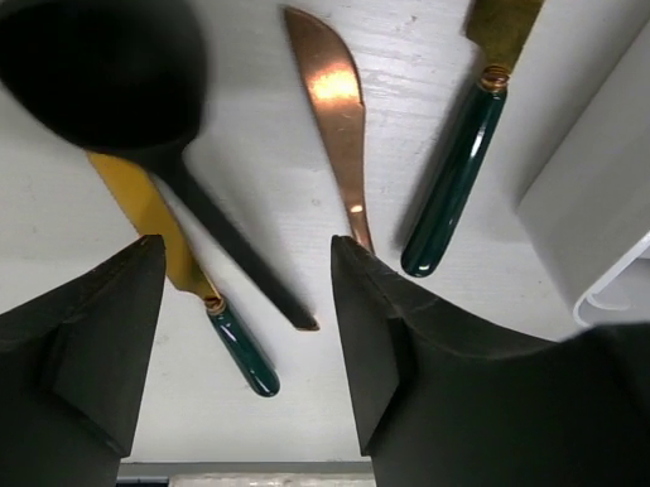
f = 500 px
Operator: If the image were cropped to keep only x < width / 2, would the gold knife @ (152, 216) be cut out?
Robot: no
Operator: In a mirror-image copy of the picture, is the gold knife @ (152, 216) farther right than the copper knife @ (333, 116)?
Robot: yes
Operator: If a crop box centered on the copper knife @ (333, 116) were slid until it was centered on the black spoon @ (97, 46), would it slide right or left?
Robot: left
Operator: If I tell someone to run a cable straight from the camera to one object, which needs more cable, the gold knife @ (152, 216) or the black spoon @ (97, 46)?
Robot: the gold knife
Operator: In 'the black spoon @ (97, 46) is ___ the camera than the gold knife @ (152, 216)', which phrase, closer to or farther from, would make the sentence right?
Robot: closer to
Operator: Which of the gold knife @ (152, 216) or the black spoon @ (97, 46) leaves more empty space between itself and the bottom of the image?
Robot: the black spoon
